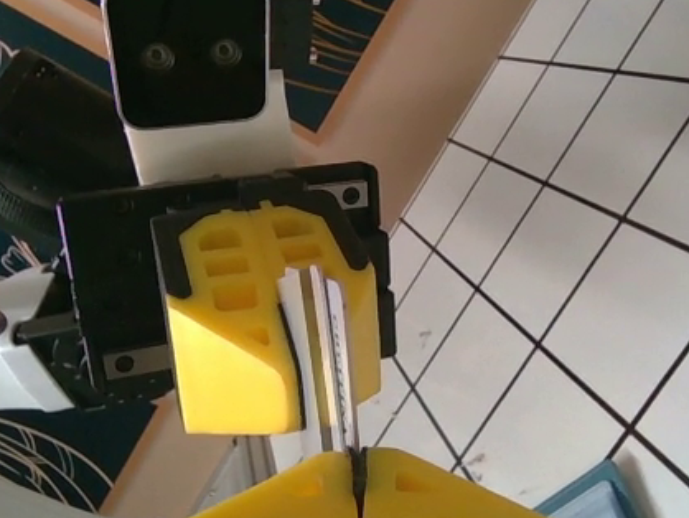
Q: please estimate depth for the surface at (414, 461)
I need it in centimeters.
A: 8.6 cm.
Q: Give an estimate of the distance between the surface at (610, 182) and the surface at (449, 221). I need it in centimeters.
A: 19.4 cm.
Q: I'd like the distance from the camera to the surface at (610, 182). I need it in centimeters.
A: 45.3 cm.
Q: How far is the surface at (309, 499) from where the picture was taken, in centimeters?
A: 7.6 cm.
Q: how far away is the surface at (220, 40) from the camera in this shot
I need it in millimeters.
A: 181 mm.
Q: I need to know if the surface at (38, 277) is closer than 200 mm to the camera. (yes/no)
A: No.
